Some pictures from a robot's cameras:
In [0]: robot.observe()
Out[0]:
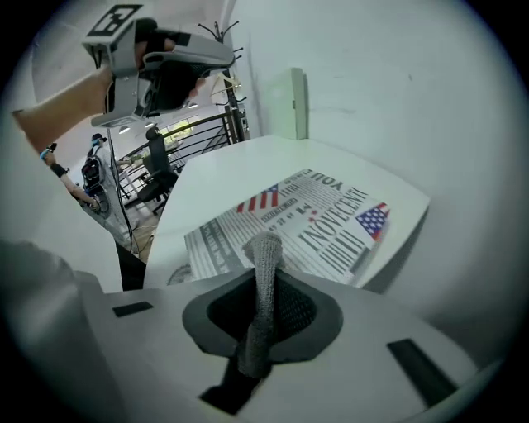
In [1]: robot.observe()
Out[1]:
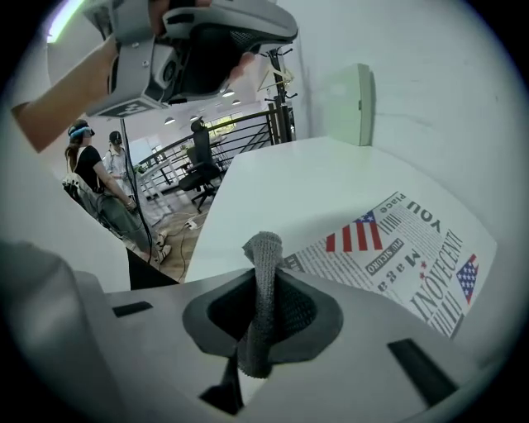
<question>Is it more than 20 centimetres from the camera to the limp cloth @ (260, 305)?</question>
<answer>No</answer>
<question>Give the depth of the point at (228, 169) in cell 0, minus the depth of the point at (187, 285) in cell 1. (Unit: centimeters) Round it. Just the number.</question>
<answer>32</answer>
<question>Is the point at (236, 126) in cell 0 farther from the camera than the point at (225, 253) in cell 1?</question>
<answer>Yes</answer>
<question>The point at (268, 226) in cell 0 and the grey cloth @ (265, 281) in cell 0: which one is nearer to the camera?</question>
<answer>grey cloth @ (265, 281) in cell 0</answer>
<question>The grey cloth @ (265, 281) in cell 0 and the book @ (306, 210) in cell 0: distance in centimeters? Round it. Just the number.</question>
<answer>10</answer>
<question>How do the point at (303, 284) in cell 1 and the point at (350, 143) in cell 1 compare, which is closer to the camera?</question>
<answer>point at (303, 284) in cell 1</answer>
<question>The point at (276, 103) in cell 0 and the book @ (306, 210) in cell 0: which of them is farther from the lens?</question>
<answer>point at (276, 103) in cell 0</answer>
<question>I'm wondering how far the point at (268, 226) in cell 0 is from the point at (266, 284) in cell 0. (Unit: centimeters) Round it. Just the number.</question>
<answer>7</answer>
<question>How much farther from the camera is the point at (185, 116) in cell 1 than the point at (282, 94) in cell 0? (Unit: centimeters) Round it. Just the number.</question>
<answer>289</answer>
